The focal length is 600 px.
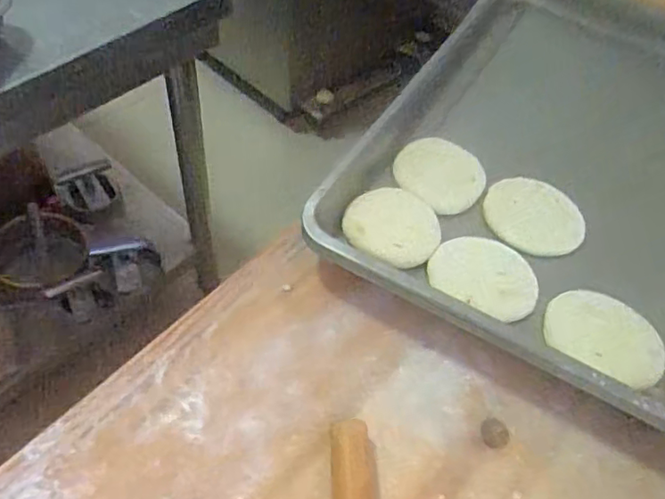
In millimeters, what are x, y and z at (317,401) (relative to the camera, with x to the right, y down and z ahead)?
(-12, 126, 502)

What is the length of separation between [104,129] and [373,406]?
1.19 m

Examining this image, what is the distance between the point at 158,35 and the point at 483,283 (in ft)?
1.73

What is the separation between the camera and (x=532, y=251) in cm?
62.3

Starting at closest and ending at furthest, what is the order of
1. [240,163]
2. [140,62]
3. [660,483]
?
[660,483]
[140,62]
[240,163]

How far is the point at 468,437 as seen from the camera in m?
0.49

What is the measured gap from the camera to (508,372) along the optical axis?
524mm

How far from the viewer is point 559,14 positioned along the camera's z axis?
2.779 ft

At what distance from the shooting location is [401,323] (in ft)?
1.79

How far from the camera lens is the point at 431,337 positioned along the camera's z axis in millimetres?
536

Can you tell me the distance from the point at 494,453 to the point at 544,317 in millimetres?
133

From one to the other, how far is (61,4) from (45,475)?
3.711ft

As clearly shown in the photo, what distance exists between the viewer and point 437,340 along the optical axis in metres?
0.53

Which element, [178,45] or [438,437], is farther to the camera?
[178,45]

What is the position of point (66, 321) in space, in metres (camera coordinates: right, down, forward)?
(-0.505, 0.136, 1.147)

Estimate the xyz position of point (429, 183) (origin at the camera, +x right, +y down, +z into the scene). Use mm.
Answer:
(103, -70, 641)

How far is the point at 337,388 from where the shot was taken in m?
0.51

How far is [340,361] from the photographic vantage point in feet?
1.72

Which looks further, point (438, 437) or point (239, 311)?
point (239, 311)

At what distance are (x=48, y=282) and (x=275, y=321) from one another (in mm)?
749

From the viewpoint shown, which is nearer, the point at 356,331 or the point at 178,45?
the point at 356,331

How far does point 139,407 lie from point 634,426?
0.41m

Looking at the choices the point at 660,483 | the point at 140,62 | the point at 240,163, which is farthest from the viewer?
the point at 240,163
